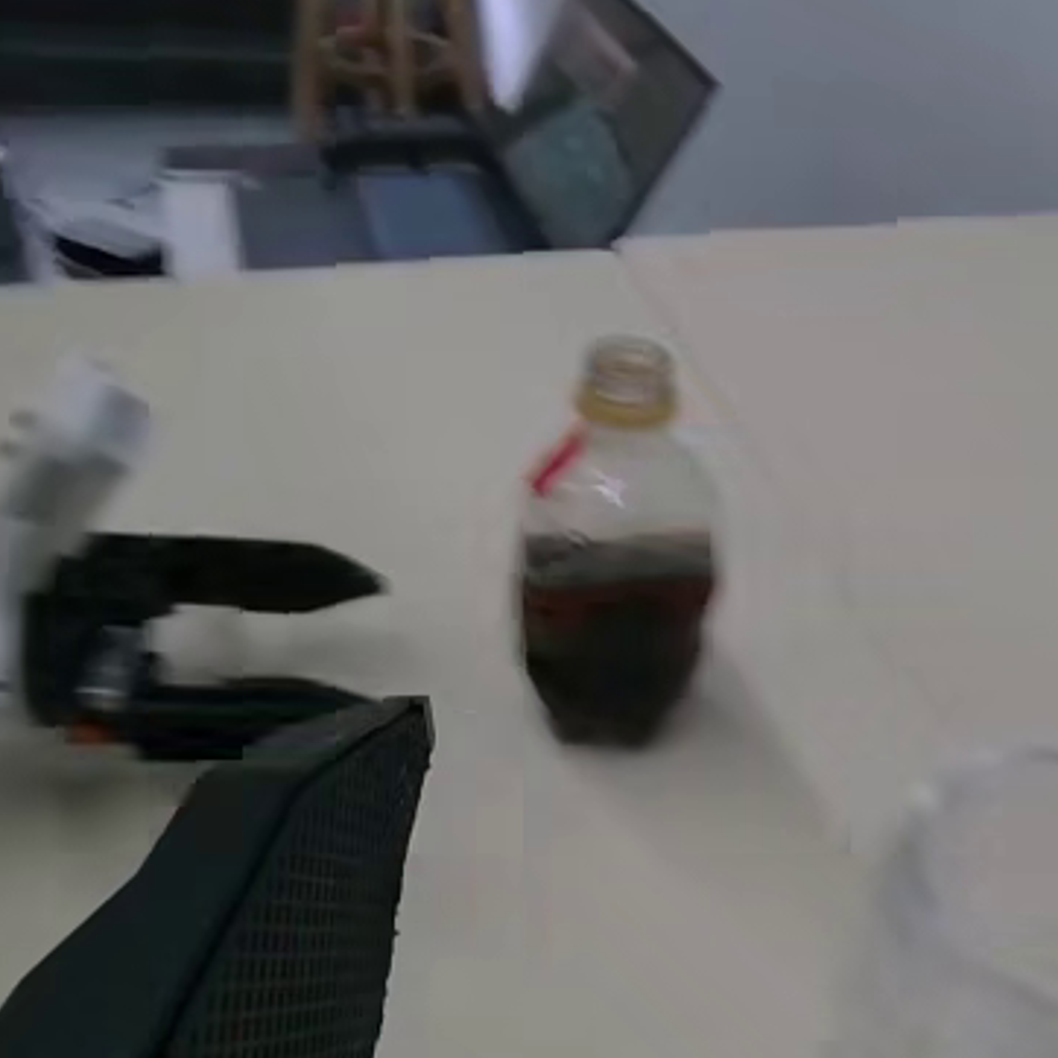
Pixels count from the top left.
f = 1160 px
Prompt: Judging by the image, how wide do you think the yellow cap is?
a: 6.2cm
b: 2.9cm
Response: b

Prompt: Judging by the image, how wide do you think the bottle seen at 615,574 is?
a: 3.5cm
b: 6.4cm
c: 11.6cm
Response: b

Prompt: how long is the thing, the bottle seen at 615,574
a: 30.3cm
b: 130.0cm
c: 14.6cm
d: 62.7cm
Response: c

